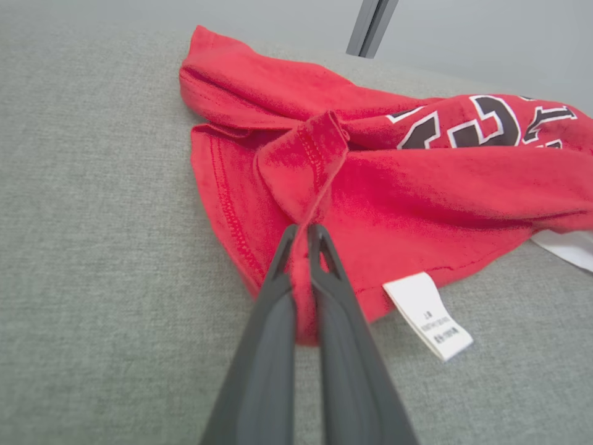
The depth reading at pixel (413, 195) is 15.8 cm.
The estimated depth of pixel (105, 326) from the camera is 11.8 cm.
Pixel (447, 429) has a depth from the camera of 12.0 cm.
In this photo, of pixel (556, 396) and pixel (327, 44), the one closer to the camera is pixel (556, 396).
